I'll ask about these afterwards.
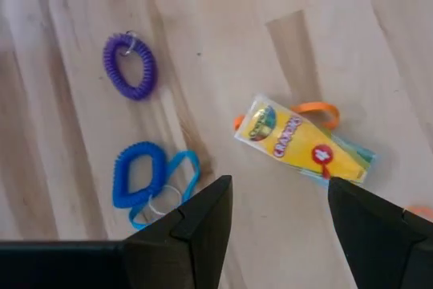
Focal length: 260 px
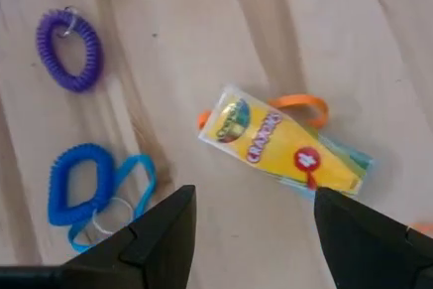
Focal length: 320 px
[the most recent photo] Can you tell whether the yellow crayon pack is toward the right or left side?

right

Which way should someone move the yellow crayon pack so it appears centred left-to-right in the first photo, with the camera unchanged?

left

